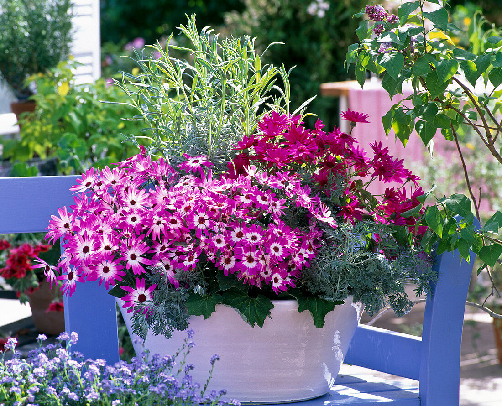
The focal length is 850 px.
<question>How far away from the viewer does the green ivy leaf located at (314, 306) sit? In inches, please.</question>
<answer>45.4 inches.</answer>
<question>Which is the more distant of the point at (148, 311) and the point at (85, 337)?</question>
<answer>The point at (85, 337) is farther.</answer>
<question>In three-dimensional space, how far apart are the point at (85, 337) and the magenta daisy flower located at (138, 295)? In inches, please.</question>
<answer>I get 8.9 inches.</answer>
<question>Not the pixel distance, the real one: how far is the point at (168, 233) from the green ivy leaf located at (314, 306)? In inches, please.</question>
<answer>Around 8.8 inches.</answer>
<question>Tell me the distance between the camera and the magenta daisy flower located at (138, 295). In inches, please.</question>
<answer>The depth is 45.5 inches.</answer>
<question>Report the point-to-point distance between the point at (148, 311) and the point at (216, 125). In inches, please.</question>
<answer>approx 12.1 inches</answer>
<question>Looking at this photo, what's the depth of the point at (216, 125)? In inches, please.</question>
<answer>Roughly 50.4 inches from the viewpoint.</answer>
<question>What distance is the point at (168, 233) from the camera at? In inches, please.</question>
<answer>45.9 inches.</answer>
